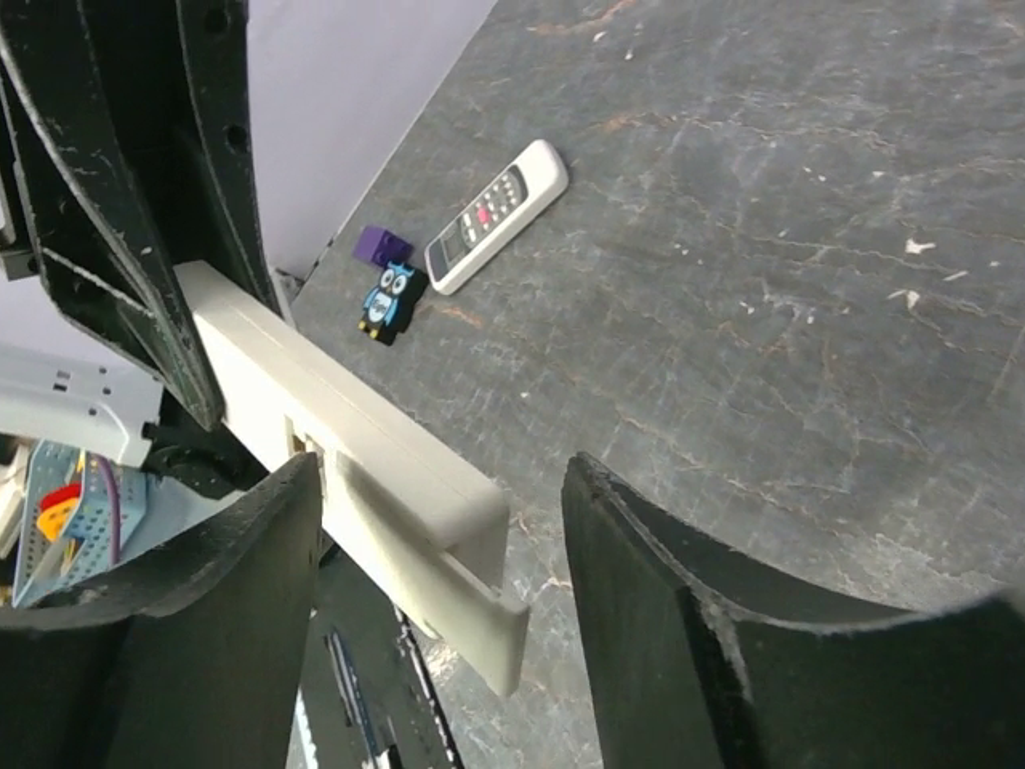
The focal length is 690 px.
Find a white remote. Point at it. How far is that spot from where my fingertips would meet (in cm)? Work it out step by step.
Where the fingertips would meet: at (442, 465), depth ≈ 15.0 cm
White remote: at (526, 188), depth ≈ 49.9 cm
Forward = object depth - fingertip depth = 49.9 - 15.0 = 34.9 cm
Right of the fingertips ≈ 5.7 cm
Down from the fingertips ≈ -16.0 cm
Distance = sqrt(forward^2 + right^2 + down^2) = sqrt(34.9^2 + 5.7^2 + (-16.0)^2) = 38.8 cm
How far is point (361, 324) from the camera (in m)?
0.605
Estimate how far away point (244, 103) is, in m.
0.209
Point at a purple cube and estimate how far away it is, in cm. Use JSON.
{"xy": [380, 249], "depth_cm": 60.5}
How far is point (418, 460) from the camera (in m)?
0.146
